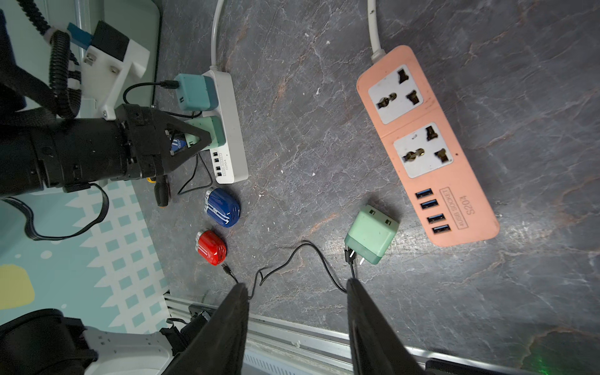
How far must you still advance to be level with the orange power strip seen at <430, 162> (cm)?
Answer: The orange power strip seen at <430, 162>: 10.1 centimeters.
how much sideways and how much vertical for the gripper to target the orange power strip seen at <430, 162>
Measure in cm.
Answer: Shift 11.1 centimeters right and 2.4 centimeters up.
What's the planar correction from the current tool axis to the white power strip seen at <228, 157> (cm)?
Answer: You'd move 10.7 centimeters left and 2.7 centimeters down.
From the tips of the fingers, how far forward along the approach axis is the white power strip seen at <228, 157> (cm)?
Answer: 24.7 centimeters from the fingertips.
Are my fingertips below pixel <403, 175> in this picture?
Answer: Yes.
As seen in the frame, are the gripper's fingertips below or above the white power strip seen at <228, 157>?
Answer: In the frame, the gripper's fingertips are below the white power strip seen at <228, 157>.
